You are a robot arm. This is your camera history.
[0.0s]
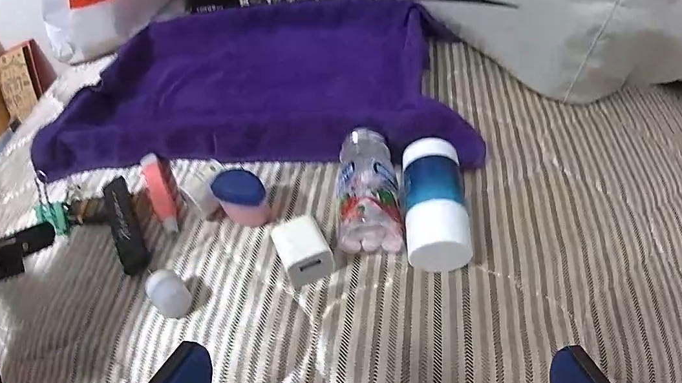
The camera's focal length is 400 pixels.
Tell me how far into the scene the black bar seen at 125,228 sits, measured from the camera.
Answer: 23.1 cm.
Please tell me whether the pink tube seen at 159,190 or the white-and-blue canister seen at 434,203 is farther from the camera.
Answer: The pink tube.
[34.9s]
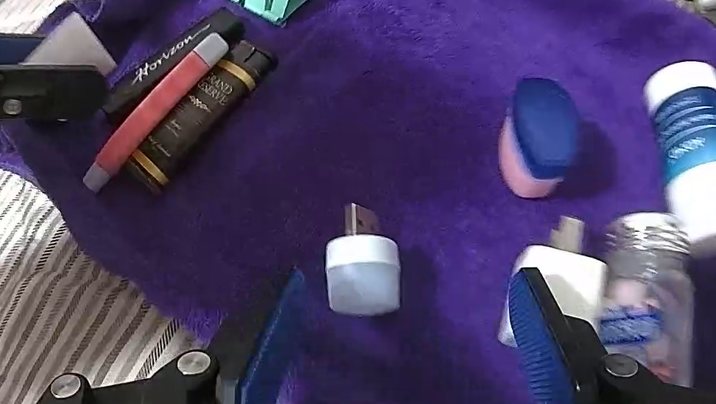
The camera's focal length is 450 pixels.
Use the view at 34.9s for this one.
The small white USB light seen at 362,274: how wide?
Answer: 2.4 cm.
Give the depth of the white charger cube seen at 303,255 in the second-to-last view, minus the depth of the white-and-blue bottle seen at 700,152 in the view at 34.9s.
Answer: 6.5 cm.
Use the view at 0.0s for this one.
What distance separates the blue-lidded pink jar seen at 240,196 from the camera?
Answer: 22.4 cm.
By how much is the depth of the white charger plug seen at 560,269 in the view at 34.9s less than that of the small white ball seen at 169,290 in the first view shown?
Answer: 7.2 cm.
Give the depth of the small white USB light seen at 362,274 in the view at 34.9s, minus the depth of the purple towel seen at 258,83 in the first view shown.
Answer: -20.3 cm.
